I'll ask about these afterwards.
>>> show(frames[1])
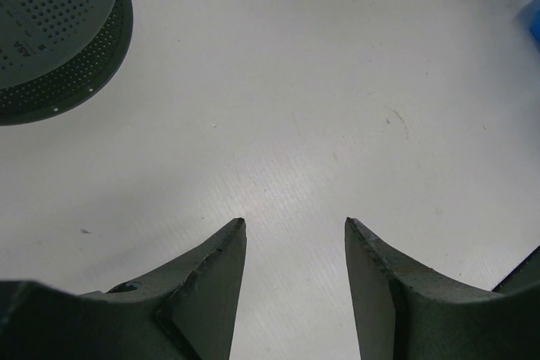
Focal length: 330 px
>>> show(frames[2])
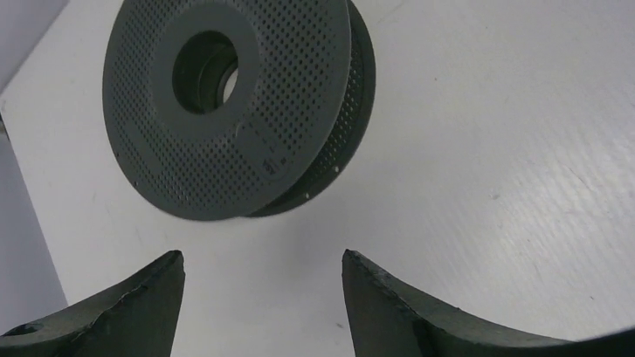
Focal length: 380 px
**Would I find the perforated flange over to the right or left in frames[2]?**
Left.

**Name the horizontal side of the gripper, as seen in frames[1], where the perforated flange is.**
Left.

